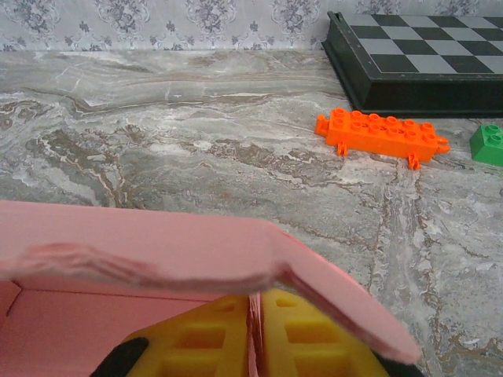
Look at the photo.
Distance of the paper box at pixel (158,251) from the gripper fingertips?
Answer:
Approx. 5.1cm.
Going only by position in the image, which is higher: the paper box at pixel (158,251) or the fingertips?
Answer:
The paper box at pixel (158,251).
